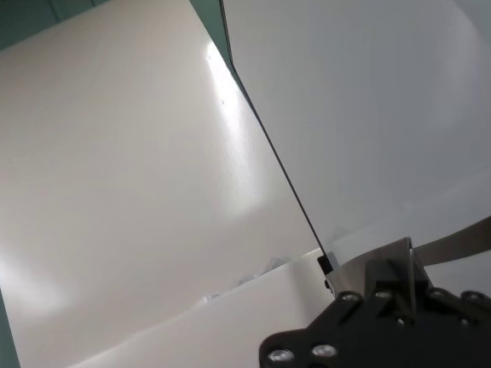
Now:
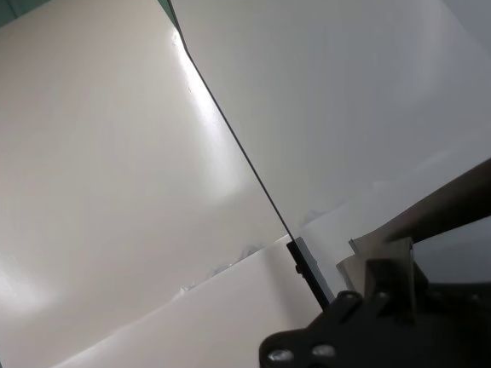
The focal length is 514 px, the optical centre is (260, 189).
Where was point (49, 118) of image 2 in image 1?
[83, 122]
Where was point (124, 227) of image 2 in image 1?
[149, 233]
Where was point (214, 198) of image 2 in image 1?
[241, 209]
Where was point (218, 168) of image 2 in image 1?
[247, 180]
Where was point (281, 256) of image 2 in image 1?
[308, 272]
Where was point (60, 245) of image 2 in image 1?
[85, 246]
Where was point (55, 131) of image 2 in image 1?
[89, 134]
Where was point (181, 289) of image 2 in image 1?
[204, 297]
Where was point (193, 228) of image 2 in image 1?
[219, 238]
